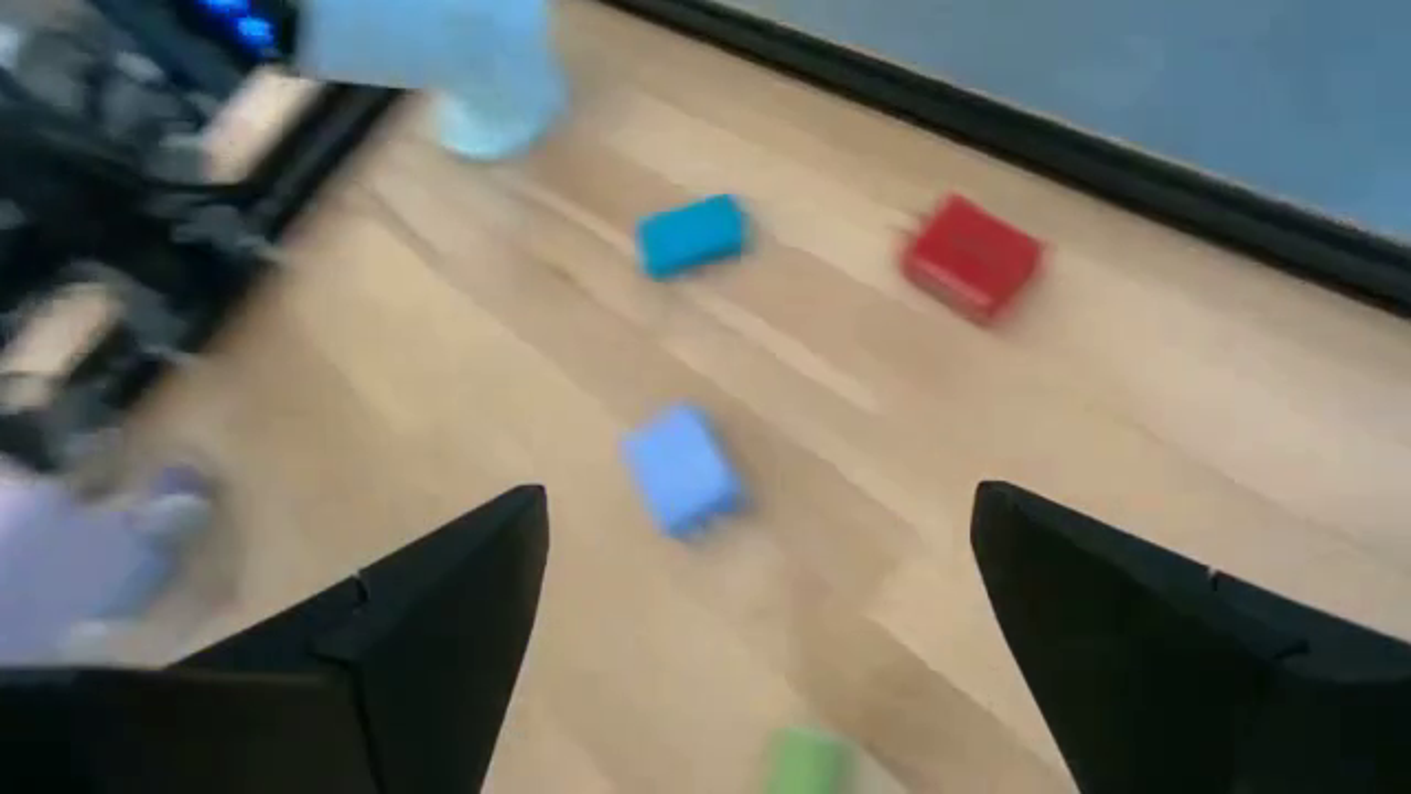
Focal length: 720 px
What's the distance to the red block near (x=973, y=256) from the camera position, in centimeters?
About 35.1 cm.

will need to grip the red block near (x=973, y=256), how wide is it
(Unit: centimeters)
Just about 5.6 cm.

